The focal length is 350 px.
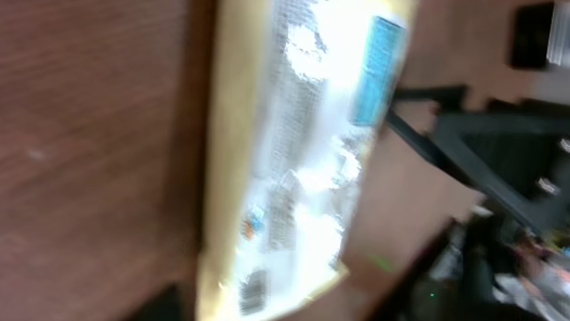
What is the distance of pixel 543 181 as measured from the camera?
0.166 m

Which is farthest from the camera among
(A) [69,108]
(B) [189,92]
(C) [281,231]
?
(C) [281,231]

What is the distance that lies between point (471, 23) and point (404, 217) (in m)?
0.210

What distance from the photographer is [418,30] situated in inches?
10.66

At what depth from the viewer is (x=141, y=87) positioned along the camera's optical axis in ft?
0.467

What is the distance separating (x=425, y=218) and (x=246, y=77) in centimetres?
36.6

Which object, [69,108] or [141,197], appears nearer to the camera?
[69,108]

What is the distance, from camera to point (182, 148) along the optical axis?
0.164 metres

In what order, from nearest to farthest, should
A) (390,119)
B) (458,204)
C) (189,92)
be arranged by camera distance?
(189,92) → (390,119) → (458,204)

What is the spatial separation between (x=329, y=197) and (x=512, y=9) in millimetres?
366

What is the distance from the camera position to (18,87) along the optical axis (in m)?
0.116

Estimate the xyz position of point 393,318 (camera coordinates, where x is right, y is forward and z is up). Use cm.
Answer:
(13.4, 41.8, -19.5)

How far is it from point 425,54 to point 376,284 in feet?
0.847

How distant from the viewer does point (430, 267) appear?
0.473 meters

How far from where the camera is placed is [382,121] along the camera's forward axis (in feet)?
0.915

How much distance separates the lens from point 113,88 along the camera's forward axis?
135 mm

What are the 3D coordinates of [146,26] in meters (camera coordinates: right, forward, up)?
(-0.052, 0.136, 0.050)

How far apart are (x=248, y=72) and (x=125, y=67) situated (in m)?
0.047

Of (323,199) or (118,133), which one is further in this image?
(323,199)

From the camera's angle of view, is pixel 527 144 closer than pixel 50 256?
No

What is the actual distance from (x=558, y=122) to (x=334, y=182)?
11.6 cm

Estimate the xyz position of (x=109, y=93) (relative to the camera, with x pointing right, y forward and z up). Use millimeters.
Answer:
(-65, 135, 25)

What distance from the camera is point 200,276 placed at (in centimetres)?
19.3
